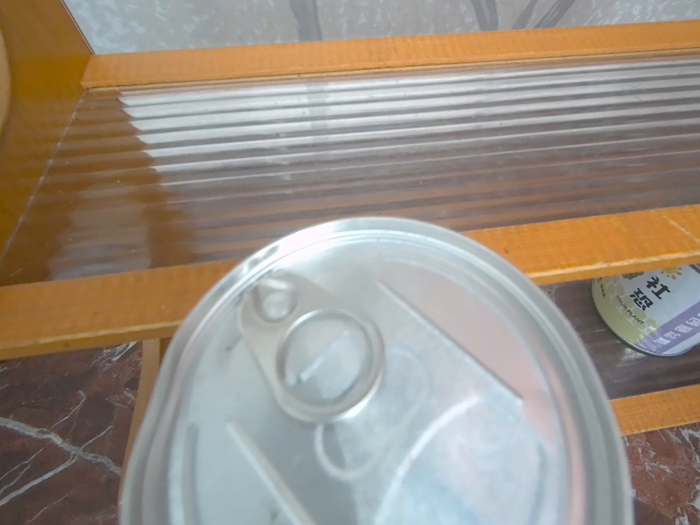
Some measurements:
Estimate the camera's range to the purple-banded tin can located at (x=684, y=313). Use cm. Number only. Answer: 20.4
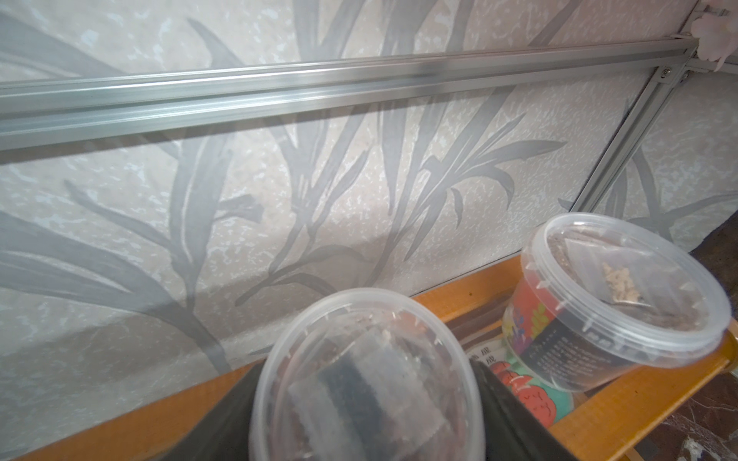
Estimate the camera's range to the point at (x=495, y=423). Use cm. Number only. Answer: 7.2
